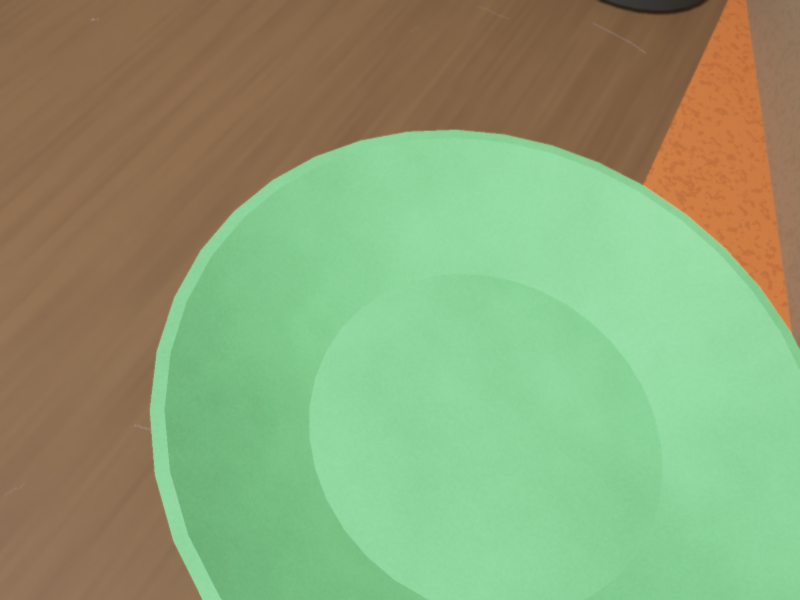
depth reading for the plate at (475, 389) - 0.218 m.
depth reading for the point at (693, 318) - 0.231 m.
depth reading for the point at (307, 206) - 0.220 m.
